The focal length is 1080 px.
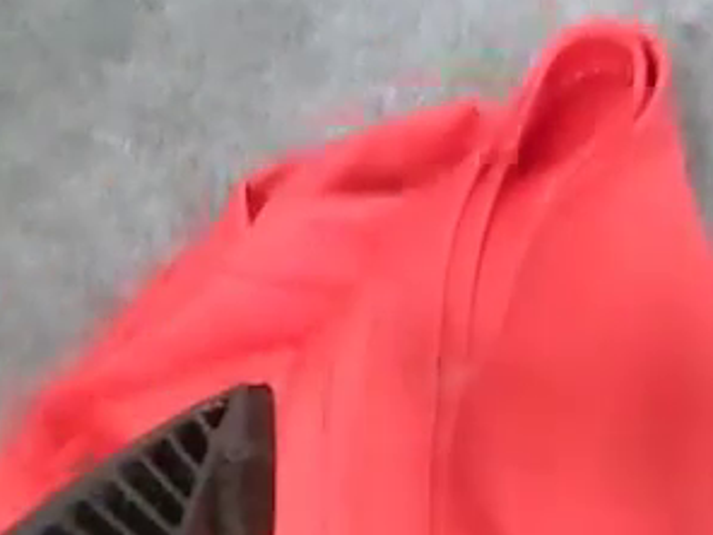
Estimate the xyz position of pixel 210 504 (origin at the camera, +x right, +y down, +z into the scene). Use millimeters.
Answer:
(-16, 26, 117)

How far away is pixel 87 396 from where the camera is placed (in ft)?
0.67

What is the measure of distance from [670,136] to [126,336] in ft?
0.36

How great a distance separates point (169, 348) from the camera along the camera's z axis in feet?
0.66

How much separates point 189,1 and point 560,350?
9.5 centimetres

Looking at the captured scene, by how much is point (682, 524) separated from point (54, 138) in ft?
0.46

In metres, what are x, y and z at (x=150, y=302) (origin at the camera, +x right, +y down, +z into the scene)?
(-0.039, 0.007, 0.204)

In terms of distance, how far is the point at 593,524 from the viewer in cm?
21.3

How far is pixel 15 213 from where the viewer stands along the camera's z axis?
0.20m

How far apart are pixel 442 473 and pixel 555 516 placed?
0.03 metres

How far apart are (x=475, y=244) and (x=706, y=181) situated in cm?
5.1

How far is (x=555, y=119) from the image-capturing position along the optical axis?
20.6cm

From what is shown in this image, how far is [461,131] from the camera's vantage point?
202 millimetres

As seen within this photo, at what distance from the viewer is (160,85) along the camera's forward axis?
0.20 meters

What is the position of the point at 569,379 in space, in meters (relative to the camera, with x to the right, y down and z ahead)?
(0.041, 0.021, 0.208)

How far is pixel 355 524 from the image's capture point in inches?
7.94

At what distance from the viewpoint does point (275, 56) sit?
200 millimetres

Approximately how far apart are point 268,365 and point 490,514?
0.168 feet
